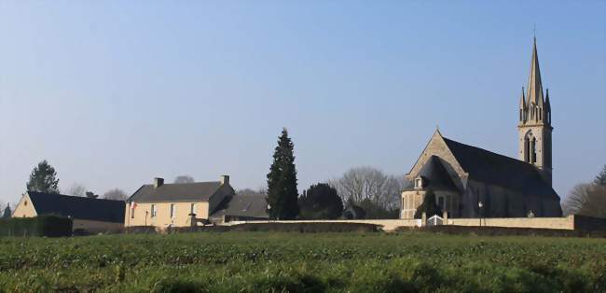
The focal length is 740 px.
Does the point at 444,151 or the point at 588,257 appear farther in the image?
the point at 444,151

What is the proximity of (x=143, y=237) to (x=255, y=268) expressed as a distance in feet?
83.4

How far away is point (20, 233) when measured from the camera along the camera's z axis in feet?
173

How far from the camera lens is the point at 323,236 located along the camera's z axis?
4012 centimetres

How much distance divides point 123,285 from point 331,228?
131 feet

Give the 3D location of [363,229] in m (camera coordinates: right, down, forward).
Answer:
(4.05, 5.55, 49.62)

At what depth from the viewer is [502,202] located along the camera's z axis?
78938 millimetres

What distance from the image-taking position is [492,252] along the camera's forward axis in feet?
84.4

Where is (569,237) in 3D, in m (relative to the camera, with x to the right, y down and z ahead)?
(15.10, 5.16, 41.84)

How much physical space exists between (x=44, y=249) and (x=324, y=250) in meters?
8.86

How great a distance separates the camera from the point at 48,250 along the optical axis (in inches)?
835

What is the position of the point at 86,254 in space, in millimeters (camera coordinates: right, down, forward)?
(-5782, 2872, 19672)

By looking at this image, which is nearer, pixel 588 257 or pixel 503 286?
pixel 503 286

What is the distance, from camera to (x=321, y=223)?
5159cm

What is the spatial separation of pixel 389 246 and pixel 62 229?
33.2 meters

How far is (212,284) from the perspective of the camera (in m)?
11.6

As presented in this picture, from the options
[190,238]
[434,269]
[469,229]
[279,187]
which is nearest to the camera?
[434,269]

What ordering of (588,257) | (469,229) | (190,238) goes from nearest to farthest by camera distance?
1. (588,257)
2. (190,238)
3. (469,229)

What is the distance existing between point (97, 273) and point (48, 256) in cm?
691

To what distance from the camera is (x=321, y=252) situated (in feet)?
77.5

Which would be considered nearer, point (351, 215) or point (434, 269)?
point (434, 269)

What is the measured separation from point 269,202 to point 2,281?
57993 millimetres

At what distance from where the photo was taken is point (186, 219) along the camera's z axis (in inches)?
3095
